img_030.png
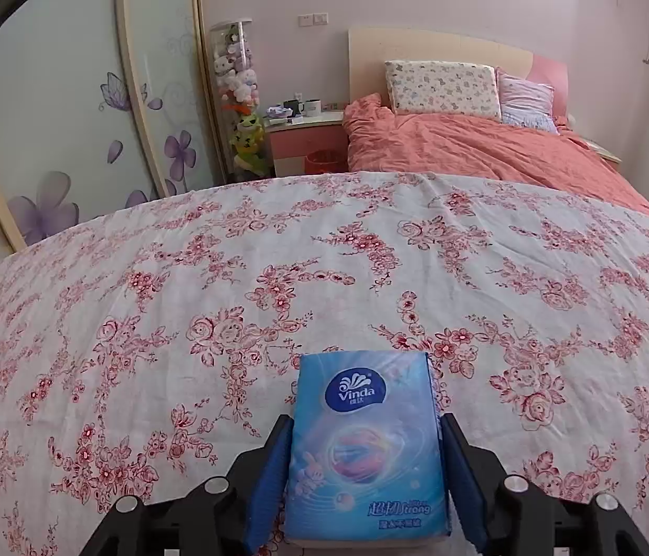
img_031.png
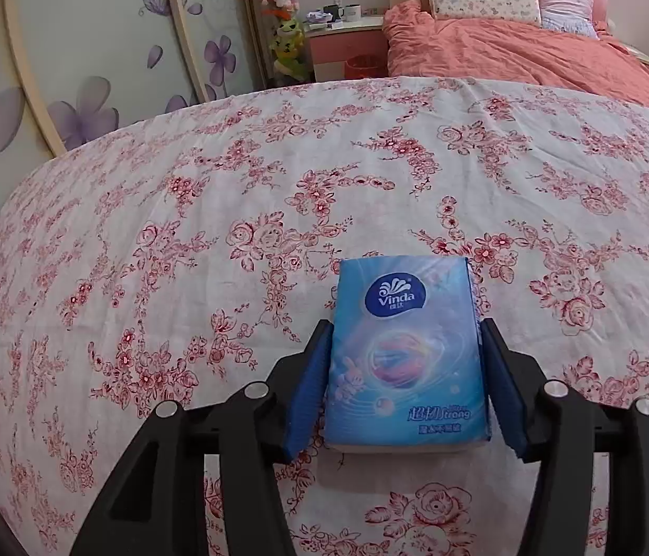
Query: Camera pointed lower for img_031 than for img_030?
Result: Yes
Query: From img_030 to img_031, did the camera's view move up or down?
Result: Down
